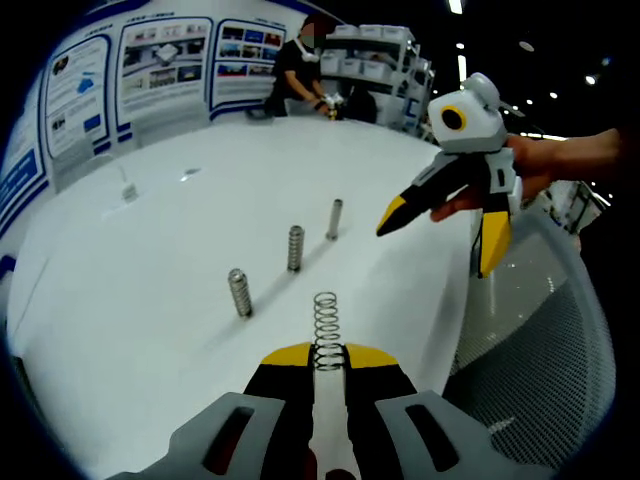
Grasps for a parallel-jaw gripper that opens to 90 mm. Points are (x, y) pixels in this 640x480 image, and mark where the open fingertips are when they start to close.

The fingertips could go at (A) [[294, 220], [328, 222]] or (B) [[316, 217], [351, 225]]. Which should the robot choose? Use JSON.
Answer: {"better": "B", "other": "finger_hits_object"}

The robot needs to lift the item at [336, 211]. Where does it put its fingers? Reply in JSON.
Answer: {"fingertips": [[322, 218], [346, 223]]}

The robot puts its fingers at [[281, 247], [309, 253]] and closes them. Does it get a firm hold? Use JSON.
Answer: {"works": true}

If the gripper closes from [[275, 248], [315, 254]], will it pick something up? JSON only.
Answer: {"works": true}

